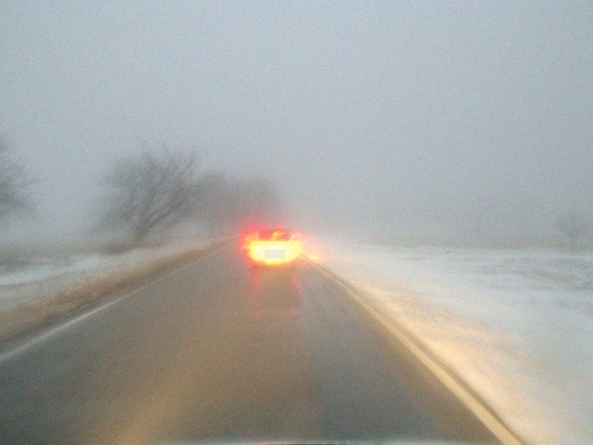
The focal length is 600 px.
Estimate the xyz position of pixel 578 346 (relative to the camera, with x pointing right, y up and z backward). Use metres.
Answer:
(3.94, -1.65, -8.30)

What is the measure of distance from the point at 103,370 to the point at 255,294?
695cm

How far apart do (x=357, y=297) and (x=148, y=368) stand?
257 inches

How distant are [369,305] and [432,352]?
430 centimetres

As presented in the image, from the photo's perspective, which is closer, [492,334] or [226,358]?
[226,358]

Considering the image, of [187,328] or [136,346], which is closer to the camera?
[136,346]

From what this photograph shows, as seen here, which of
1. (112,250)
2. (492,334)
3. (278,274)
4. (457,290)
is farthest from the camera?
(112,250)

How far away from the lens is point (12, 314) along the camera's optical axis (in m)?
10.1

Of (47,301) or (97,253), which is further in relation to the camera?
(97,253)

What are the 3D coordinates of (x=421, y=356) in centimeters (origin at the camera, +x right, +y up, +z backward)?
(147, -151, -705)

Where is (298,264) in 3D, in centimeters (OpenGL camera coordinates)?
(7, -139, -2092)

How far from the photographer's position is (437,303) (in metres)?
12.5

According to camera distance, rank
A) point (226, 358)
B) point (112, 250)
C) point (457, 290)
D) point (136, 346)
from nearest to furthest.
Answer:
point (226, 358) < point (136, 346) < point (457, 290) < point (112, 250)

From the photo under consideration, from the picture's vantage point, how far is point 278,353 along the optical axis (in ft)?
23.4

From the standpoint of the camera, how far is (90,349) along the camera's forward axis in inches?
290

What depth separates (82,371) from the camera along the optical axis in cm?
642

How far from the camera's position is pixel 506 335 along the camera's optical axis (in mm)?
8624

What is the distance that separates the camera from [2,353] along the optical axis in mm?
7228

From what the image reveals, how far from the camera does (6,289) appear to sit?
49.7 feet

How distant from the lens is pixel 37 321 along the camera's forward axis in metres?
9.84

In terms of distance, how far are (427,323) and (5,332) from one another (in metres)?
6.23

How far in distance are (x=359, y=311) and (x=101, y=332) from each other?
4336 mm

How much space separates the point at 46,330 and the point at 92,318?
3.69 ft
